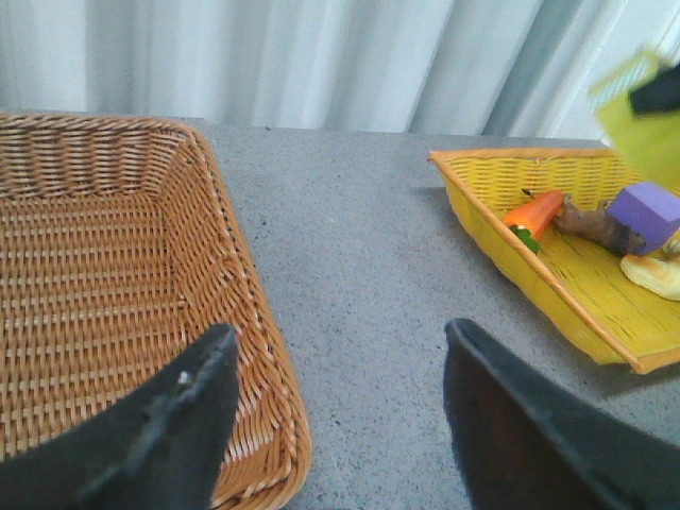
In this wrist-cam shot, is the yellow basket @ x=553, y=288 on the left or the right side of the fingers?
Right.

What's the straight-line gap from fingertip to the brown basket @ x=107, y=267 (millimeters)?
310 millimeters.

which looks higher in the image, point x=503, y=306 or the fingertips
Point x=503, y=306.

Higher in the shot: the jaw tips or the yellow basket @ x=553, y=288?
The yellow basket @ x=553, y=288.

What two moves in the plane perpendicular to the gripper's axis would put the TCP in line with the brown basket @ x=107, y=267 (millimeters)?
163 millimeters to the left / 83 millimeters down.

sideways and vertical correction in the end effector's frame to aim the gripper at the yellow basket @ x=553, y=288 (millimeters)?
173 millimeters to the right / 115 millimeters down.

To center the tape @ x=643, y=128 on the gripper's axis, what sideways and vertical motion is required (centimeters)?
17.2 centimeters to the right / 2.4 centimeters up.

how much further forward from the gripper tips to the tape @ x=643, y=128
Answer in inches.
7.7 inches.

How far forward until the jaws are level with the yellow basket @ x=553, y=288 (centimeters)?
27.7 centimeters.

